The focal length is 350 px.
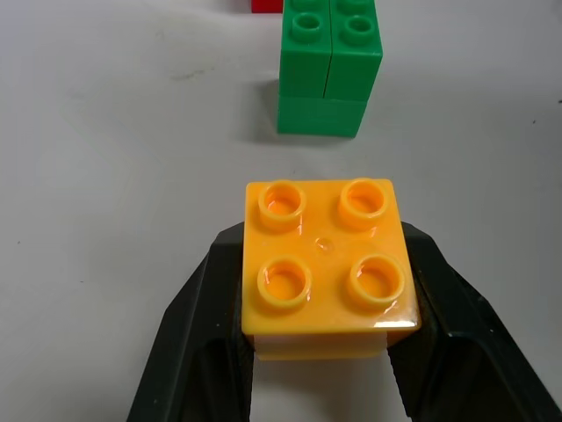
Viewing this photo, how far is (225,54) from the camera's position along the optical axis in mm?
156

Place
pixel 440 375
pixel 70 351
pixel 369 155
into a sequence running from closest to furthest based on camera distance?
pixel 440 375 < pixel 70 351 < pixel 369 155

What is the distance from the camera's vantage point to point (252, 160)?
129 millimetres

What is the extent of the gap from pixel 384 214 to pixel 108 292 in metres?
0.083

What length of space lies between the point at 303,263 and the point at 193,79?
0.115 m

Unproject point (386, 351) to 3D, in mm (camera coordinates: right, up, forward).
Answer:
(26, -34, 84)

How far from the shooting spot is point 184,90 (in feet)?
0.479

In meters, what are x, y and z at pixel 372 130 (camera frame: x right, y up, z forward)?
(0.036, 0.032, 0.136)

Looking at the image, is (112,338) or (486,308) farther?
(112,338)

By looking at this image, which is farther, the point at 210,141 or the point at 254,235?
the point at 210,141

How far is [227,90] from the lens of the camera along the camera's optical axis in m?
0.146

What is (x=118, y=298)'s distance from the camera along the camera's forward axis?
10.2 cm

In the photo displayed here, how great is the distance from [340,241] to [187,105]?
10.1 centimetres

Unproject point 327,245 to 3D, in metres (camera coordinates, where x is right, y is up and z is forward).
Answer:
(0.009, -0.007, 0.071)

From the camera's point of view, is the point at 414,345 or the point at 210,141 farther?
the point at 210,141

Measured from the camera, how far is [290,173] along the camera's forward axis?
12.6 cm

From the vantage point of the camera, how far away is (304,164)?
0.128 m

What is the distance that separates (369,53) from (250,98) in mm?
56

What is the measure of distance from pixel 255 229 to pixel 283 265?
1.1cm

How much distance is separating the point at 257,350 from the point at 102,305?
2.19 inches

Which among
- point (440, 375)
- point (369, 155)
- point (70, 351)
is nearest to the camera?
point (440, 375)

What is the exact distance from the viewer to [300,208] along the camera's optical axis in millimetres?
71

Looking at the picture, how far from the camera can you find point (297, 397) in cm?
8.3
